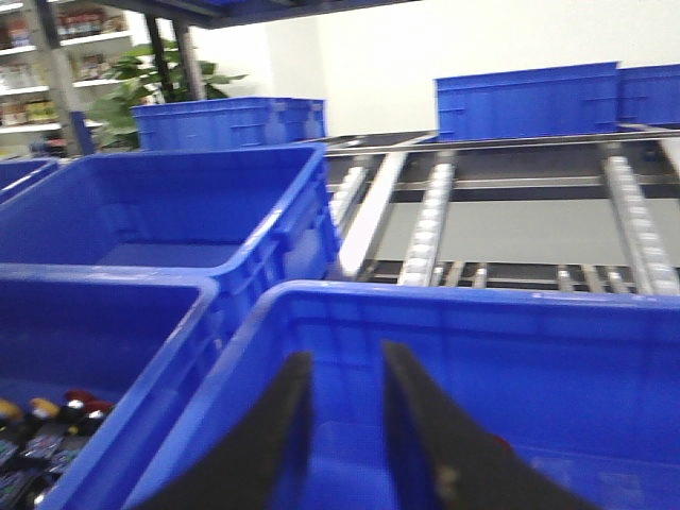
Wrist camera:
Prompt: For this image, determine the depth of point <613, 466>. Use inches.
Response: approximately 16.1in

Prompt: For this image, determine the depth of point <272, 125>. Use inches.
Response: approximately 61.9in

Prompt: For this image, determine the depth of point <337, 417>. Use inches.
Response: approximately 19.0in

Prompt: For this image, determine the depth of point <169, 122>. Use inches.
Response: approximately 63.4in

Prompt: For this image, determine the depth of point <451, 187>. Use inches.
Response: approximately 35.5in

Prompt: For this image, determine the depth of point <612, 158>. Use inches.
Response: approximately 34.3in

